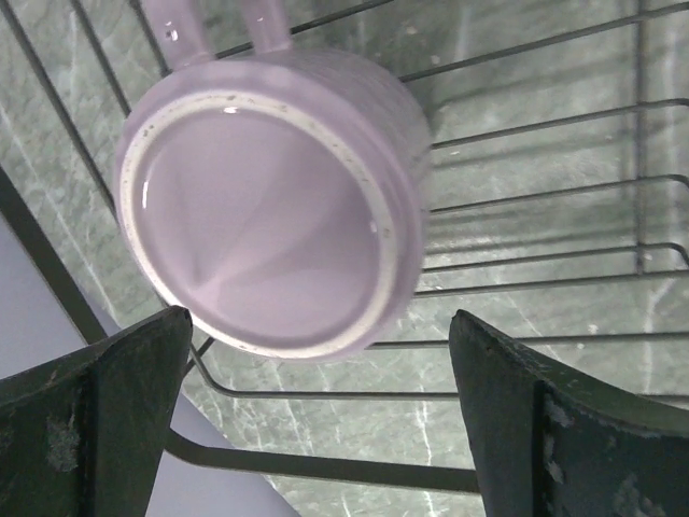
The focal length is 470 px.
1. what depth is the spot at pixel (47, 60) at
25.5 centimeters
2. The spot at pixel (496, 150) is how far from the camera?
21.5 centimeters
3. Who's closer to the camera, the spot at pixel (126, 284) or the spot at pixel (79, 47)?
the spot at pixel (79, 47)
4. Estimate the extra distance from the camera to the spot at pixel (62, 156) compared with the spot at pixel (124, 208).
13.9 centimeters
5. How far is the spot at pixel (635, 306) from where the picture was taken?
23.7 centimeters
6. The spot at pixel (79, 47) to the spot at pixel (126, 284), how far?
16.2 centimeters
